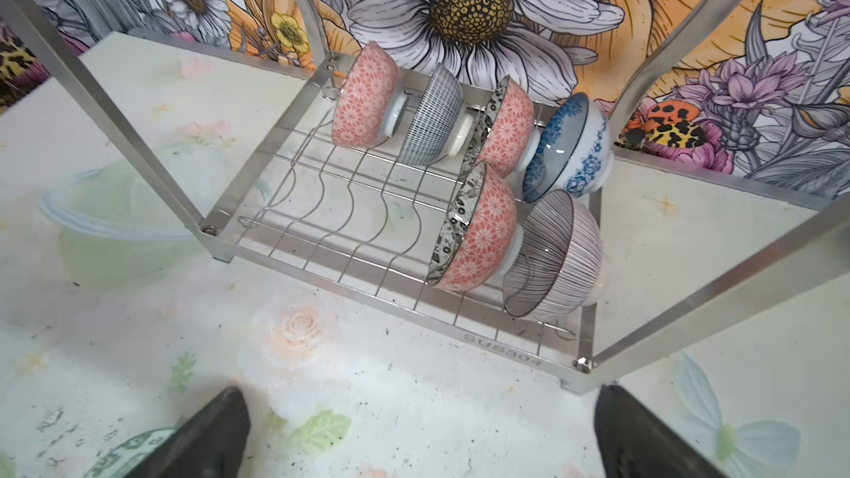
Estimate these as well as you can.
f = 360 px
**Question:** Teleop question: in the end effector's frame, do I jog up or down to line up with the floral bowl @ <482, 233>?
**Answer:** It's down in the gripper's frame.

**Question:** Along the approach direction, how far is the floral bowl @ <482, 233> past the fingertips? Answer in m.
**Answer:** I'd say 0.17 metres.

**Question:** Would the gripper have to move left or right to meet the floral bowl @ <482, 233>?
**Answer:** Right for the floral bowl @ <482, 233>.

